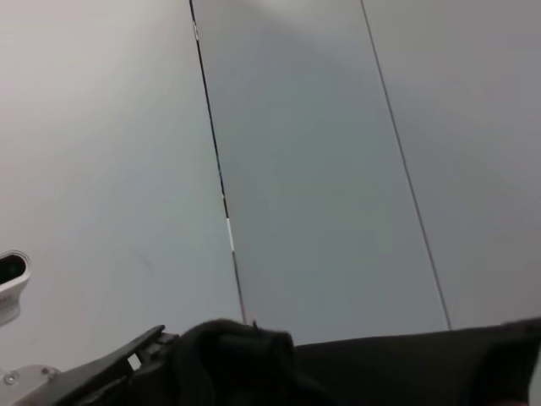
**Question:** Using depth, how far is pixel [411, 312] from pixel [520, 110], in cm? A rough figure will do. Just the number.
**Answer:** 27

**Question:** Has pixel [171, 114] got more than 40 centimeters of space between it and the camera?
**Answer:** Yes.

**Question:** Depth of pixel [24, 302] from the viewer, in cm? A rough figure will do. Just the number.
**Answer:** 72

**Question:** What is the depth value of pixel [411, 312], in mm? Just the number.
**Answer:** 639

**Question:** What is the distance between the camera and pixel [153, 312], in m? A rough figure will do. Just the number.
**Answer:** 0.82

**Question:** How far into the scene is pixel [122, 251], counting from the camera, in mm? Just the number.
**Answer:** 819

